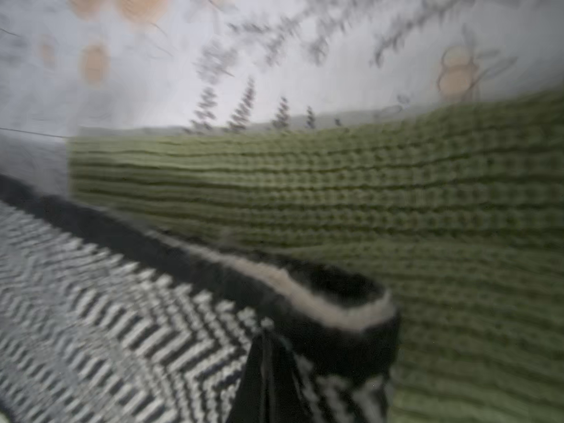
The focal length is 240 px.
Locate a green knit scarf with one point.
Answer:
[406,201]

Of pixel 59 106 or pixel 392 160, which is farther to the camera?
pixel 59 106

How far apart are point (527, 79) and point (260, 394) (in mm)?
123

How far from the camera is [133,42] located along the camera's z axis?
124mm

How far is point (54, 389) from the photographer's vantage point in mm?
145

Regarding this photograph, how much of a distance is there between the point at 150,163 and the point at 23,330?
14.8 cm

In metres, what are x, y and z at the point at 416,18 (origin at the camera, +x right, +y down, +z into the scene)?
(0.048, -0.065, 0.089)

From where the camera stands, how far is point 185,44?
0.12 m

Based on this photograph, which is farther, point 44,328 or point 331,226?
point 44,328

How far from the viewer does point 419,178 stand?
95 millimetres

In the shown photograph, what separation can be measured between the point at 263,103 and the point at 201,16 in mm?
51

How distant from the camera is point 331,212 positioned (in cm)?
10.6

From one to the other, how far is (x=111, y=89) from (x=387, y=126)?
15.0cm

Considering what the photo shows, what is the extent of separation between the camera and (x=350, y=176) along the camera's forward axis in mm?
102

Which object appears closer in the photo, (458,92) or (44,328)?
(458,92)

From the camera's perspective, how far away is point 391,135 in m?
0.10

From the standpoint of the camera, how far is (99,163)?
0.466ft

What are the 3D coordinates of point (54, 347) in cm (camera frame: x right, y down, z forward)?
(-14.6, 8.1, 14.1)
